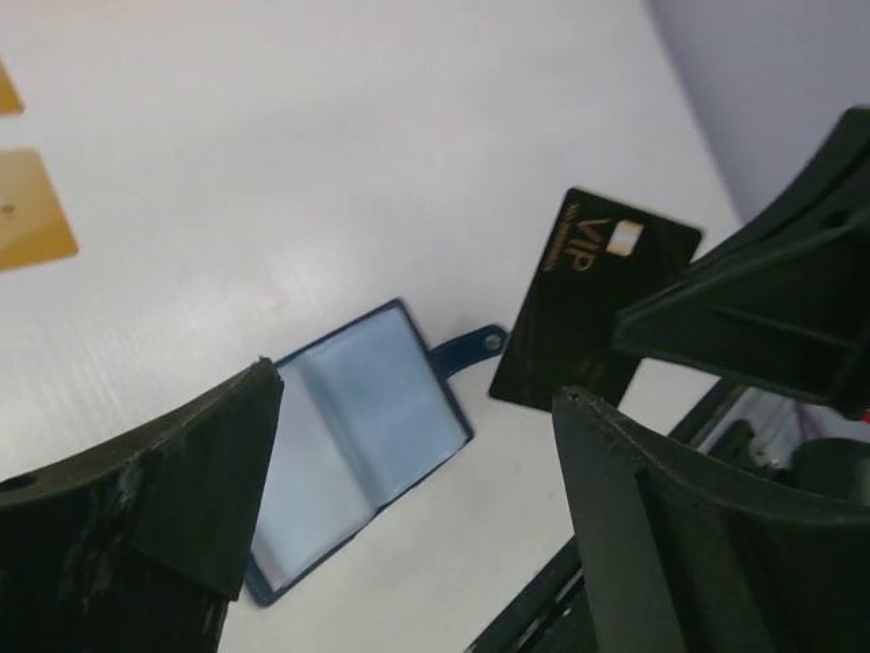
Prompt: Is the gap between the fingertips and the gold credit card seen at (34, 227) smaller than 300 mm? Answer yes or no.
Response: Yes

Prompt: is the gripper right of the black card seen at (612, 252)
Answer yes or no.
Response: No

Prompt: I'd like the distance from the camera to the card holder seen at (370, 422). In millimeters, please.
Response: 296

